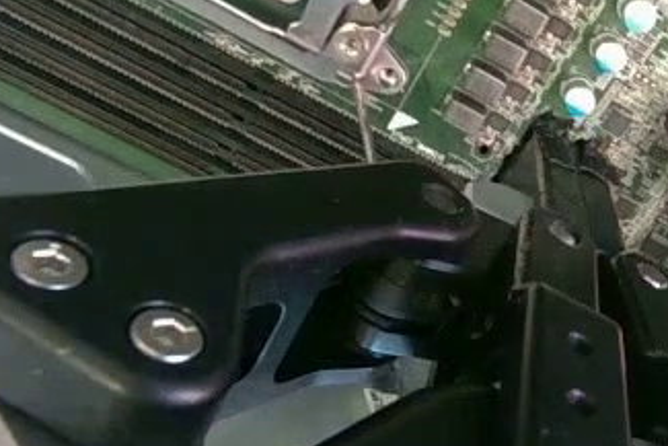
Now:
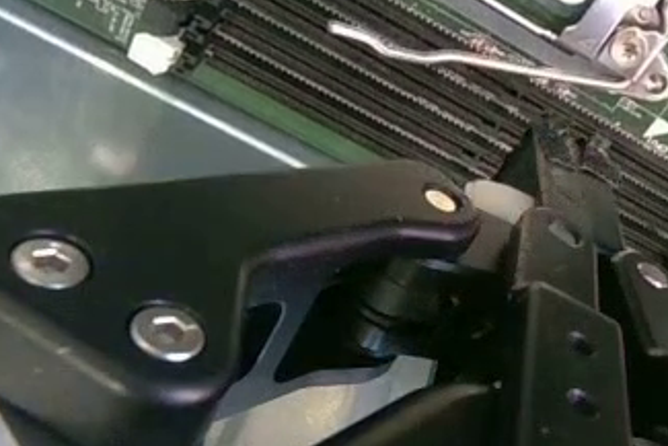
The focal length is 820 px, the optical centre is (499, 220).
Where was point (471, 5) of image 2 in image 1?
[203, 5]
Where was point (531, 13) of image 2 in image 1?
[257, 12]
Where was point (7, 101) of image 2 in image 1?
out of view
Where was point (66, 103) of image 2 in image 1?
out of view
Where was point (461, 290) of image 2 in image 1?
on the gripper
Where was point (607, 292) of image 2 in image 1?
on the gripper
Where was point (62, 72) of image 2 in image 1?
out of view
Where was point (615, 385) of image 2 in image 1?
on the gripper
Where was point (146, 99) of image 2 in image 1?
out of view
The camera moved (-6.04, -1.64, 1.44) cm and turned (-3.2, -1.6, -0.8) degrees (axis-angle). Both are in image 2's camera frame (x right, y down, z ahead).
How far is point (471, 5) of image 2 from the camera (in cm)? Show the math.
In image 1: (203, 5)
Lens distortion: small
Corrected for the turn = (203, 5) rotated by (3.2, 1.6, 0.8) degrees = (227, -46)
Shift in x = 227 - 471 = -244 px
Pixels from centre = 227 - 499 = -272 px
Depth = (focal length * move right - pixels from centre * move ahead) / shift = (820 * (-6.04) - (-272) * 1.44) / (-244) = (-4952.8 - (-391.68)) / (-244) = -4561.12 / (-244) = 18.7 cm
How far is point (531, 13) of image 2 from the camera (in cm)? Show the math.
In image 1: (257, 12)
Lens distortion: small
Corrected for the turn = (257, 12) rotated by (3.2, 1.6, 0.8) degrees = (281, -39)
Shift in x = 281 - 531 = -250 px
Pixels from centre = 281 - 499 = -218 px
Depth = (focal length * move right - pixels from centre * move ahead) / shift = (820 * (-6.04) - (-218) * 1.44) / (-250) = (-4952.8 - (-313.92)) / (-250) = -4638.88 / (-250) = 18.6 cm
